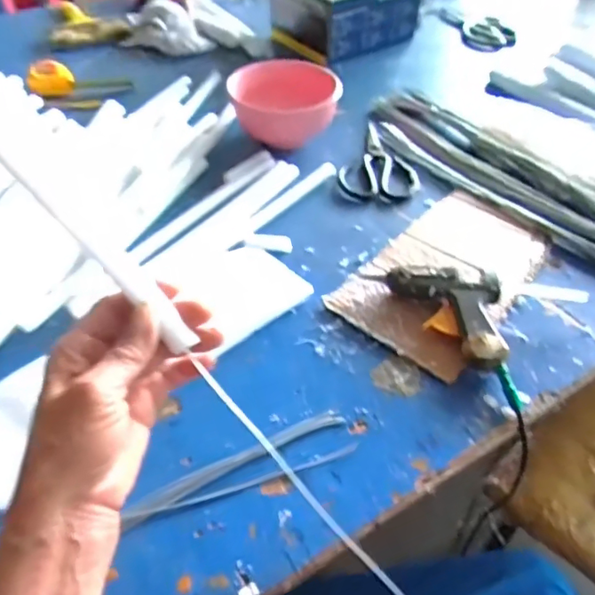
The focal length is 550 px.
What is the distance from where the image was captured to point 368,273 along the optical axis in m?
0.588

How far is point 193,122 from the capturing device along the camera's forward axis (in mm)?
774

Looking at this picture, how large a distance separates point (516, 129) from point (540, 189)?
18.8cm

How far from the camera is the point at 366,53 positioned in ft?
3.202

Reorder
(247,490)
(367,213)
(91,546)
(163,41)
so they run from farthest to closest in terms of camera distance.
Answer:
1. (163,41)
2. (367,213)
3. (247,490)
4. (91,546)

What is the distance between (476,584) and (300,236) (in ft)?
1.329

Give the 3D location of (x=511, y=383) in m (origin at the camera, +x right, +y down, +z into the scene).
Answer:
(0.186, 0.074, 0.477)

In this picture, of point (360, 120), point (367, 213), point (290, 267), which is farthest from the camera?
point (360, 120)

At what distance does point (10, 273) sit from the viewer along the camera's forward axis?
549 mm

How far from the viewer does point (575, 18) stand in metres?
1.201

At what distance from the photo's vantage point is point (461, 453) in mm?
445

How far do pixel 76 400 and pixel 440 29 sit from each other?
1012mm

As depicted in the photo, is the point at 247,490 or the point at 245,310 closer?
the point at 247,490

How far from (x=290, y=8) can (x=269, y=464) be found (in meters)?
0.812

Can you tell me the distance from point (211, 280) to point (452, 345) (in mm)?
246

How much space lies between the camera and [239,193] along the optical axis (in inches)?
26.25

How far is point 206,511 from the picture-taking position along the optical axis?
415mm

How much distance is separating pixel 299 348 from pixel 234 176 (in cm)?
27.3

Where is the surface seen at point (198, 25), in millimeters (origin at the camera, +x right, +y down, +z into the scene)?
(-175, -481, 972)

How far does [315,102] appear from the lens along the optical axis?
2.383 ft

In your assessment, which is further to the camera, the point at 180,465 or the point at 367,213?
the point at 367,213

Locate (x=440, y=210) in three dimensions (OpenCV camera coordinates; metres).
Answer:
(0.174, -0.106, 0.665)

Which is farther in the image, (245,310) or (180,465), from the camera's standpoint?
(245,310)
